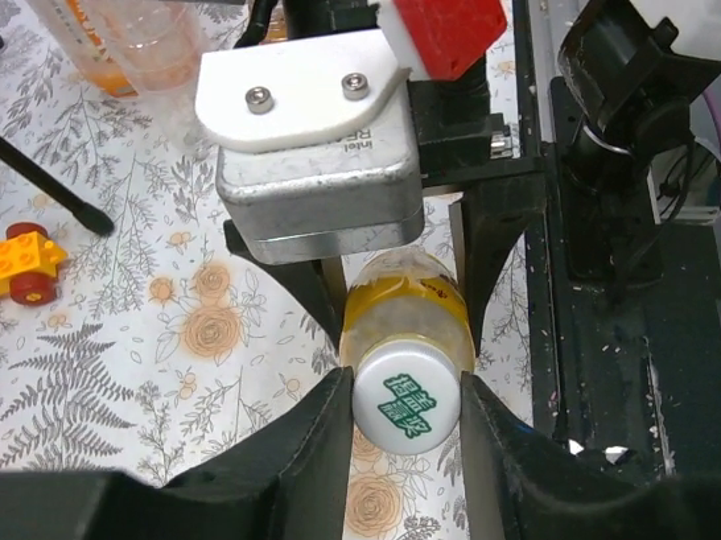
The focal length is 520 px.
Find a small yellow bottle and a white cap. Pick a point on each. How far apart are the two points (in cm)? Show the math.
Small yellow bottle: at (406, 339), depth ≈ 13.9 cm
White cap: at (406, 392), depth ≈ 13.4 cm
Gap across the image ≈ 1.3 cm
Depth gap = 13.9 - 13.4 = 0.5 cm
Straight-line distance = √(gap across the image² + depth gap²) = √(1.3² + 0.5²) = 1.4 cm
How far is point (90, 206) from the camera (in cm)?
40.0
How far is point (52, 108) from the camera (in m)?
0.469
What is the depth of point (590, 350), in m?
0.375
